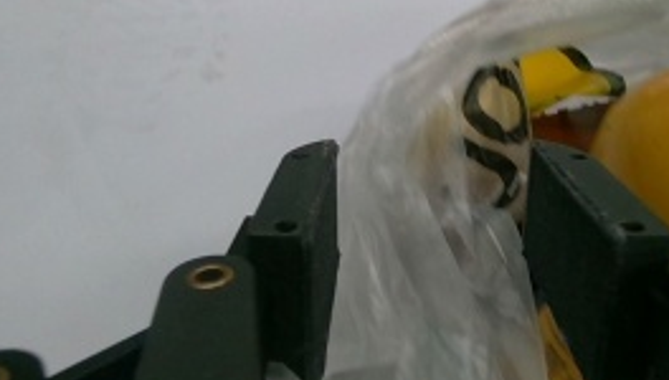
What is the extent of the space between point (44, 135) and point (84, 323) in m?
0.11

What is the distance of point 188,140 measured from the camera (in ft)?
0.91

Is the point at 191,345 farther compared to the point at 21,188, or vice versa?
the point at 21,188

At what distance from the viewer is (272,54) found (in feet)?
1.11

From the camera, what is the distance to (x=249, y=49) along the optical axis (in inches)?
13.34

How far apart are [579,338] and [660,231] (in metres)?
0.02

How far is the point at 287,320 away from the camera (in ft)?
0.26

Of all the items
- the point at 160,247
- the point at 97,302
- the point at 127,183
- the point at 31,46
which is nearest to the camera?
the point at 97,302

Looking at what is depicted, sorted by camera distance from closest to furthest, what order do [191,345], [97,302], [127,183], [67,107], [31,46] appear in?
[191,345] < [97,302] < [127,183] < [67,107] < [31,46]

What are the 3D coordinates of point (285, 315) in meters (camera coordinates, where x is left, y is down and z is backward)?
(0.007, 0.017, -0.078)

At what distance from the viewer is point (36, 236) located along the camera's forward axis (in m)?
0.23

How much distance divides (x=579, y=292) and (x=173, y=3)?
1.155 feet

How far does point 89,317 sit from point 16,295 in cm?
2.9

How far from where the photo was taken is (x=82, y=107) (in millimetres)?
286

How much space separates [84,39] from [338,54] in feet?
0.49

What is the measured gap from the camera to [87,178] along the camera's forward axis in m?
0.25

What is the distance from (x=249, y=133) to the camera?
0.934 ft

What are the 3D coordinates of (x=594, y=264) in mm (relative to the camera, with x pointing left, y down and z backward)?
(-36, 10, -74)

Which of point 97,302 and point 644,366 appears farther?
point 97,302

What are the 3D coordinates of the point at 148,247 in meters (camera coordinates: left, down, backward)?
(0.075, 0.023, -0.230)

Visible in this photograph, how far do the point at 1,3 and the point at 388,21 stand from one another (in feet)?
0.81

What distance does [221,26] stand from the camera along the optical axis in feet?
1.16

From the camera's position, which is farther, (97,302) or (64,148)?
(64,148)
